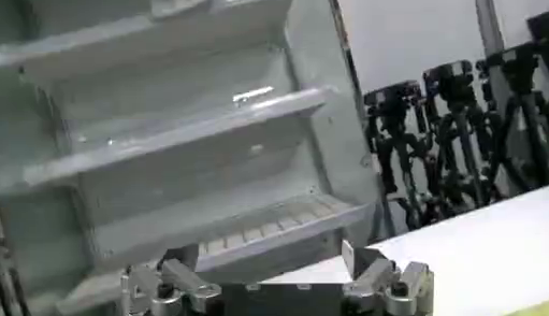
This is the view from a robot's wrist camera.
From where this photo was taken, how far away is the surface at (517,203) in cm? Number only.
61.6
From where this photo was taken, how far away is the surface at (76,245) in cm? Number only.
119.6
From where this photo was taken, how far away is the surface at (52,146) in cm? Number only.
120.4
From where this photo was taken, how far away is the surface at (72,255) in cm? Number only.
114.8
